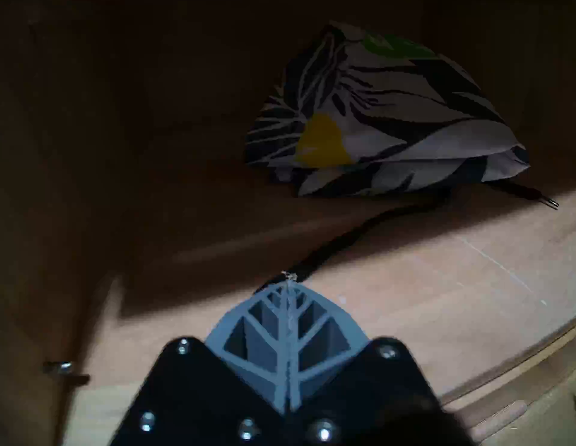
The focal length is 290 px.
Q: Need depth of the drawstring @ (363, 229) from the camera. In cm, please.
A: Depth: 15.6 centimeters.
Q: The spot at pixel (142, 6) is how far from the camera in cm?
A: That's 26.8 centimeters.
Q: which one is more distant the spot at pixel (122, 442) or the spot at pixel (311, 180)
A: I'd go with the spot at pixel (311, 180).
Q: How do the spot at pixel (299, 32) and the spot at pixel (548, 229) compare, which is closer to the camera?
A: The spot at pixel (548, 229).
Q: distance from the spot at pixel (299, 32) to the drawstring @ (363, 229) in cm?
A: It's about 28.9 centimeters.
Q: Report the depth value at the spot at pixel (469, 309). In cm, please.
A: 11.2 centimeters or so.
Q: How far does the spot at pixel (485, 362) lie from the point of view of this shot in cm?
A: I'd say 9.4 centimeters.
